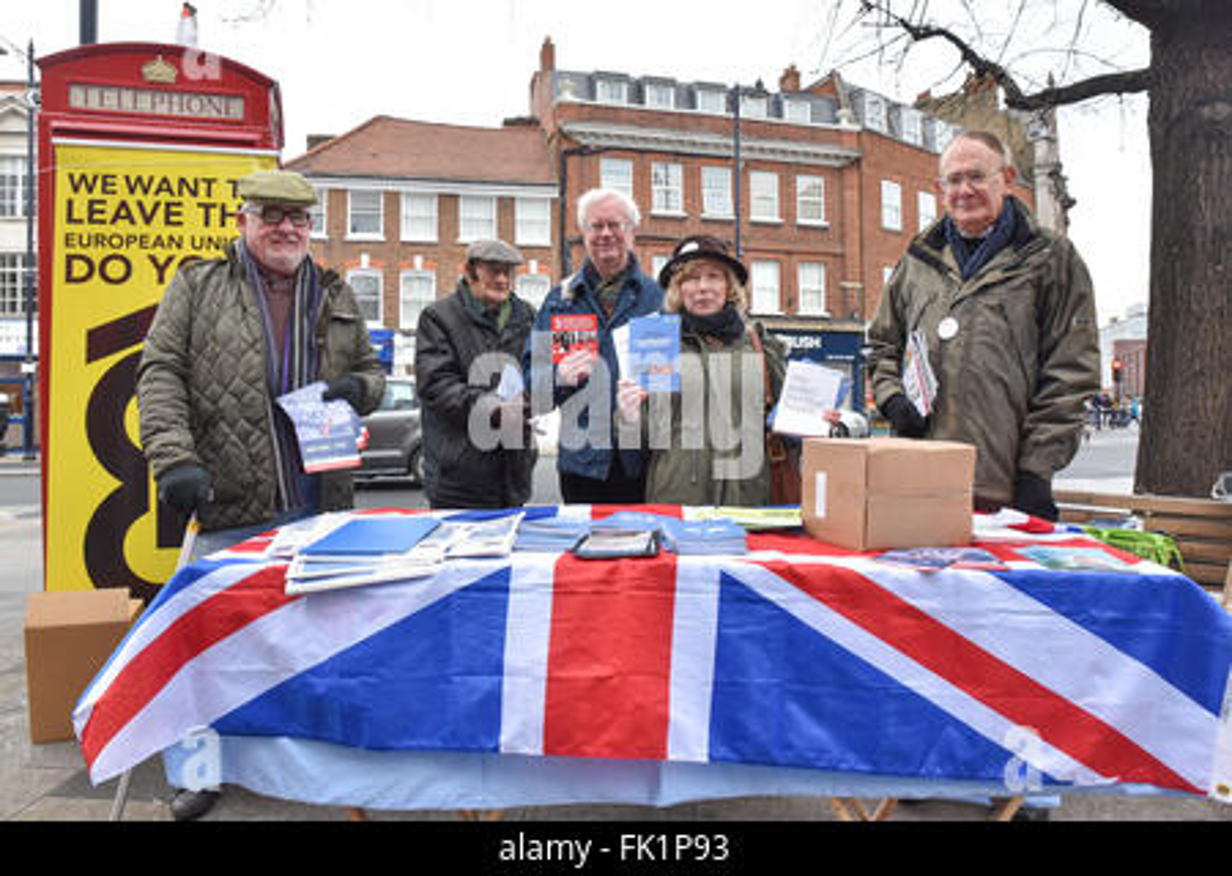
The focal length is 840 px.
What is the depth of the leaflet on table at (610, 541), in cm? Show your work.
Opposite edges: (573, 546), (660, 546)
Actual span ≈ 21.5 cm
Span in the image = 660 - 573 = 87 px
Depth = focal length × actual span / span in the image = 840 × 21.5 / 87 = 207.6 cm
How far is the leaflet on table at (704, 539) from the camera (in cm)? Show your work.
Opposite edges: (663, 537), (746, 537)
Actual span ≈ 21.5 cm
Span in the image = 746 - 663 = 83 px
Depth = focal length × actual span / span in the image = 840 × 21.5 / 83 = 217.6 cm
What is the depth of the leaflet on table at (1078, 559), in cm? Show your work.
Opposite edges: (1024, 558), (1138, 563)
Actual span ≈ 27.0 cm
Span in the image = √((1138 - 1024)² + (563 - 558)²) = 114 px
Depth = focal length × actual span / span in the image = 840 × 27.0 / 114 = 198.9 cm
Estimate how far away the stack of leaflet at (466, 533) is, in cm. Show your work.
Opposite edges: (422, 543), (518, 534)
Actual span ≈ 25.1 cm
Span in the image = √((518 - 422)² + (543 - 534)²) = 96 px
Depth = focal length × actual span / span in the image = 840 × 25.1 / 96 = 219.6 cm
